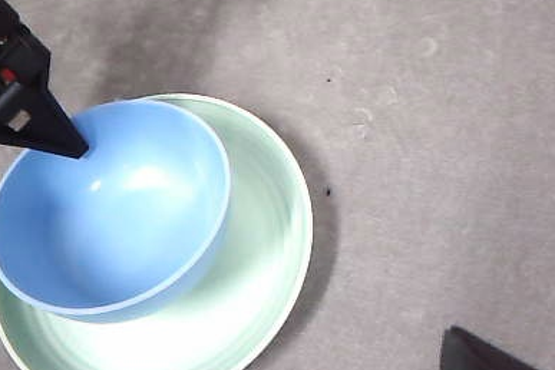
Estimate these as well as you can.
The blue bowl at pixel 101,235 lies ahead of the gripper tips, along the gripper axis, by 258 mm.
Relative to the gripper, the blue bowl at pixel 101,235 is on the left.
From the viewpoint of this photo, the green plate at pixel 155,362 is 368 mm away.
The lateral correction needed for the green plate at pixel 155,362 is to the left.
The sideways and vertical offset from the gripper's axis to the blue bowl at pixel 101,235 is 64 mm to the left and 96 mm down.
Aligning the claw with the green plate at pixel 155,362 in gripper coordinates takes 28 mm to the left and 150 mm down.
